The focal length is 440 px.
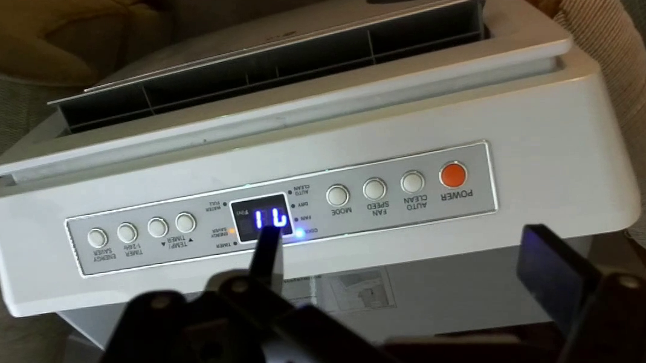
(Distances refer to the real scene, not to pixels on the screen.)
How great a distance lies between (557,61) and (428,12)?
0.323ft

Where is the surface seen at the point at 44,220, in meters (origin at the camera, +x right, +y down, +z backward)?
(-0.217, 0.030, -0.344)

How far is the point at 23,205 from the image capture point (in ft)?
1.131

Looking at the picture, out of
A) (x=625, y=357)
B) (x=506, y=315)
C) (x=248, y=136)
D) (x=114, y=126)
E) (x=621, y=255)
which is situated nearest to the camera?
(x=625, y=357)

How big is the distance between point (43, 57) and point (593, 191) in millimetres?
558

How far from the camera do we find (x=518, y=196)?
0.289 m

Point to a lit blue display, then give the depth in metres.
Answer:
(251,216), 0.317 metres

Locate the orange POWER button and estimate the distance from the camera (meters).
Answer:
(452, 175), 0.291 meters

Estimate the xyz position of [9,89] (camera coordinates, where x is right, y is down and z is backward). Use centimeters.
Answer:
(-32.3, -9.5, -45.7)

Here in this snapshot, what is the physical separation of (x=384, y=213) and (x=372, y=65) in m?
0.106

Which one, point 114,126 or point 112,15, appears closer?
point 114,126

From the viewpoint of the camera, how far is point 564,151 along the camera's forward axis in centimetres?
27.9

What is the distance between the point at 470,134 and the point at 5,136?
0.471 m

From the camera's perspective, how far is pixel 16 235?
35.1 centimetres

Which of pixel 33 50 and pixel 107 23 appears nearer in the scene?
pixel 33 50

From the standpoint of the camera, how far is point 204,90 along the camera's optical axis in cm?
36.7

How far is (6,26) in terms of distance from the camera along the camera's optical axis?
0.533m

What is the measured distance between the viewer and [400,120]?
28.8cm

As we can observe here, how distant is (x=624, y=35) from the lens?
1.464ft
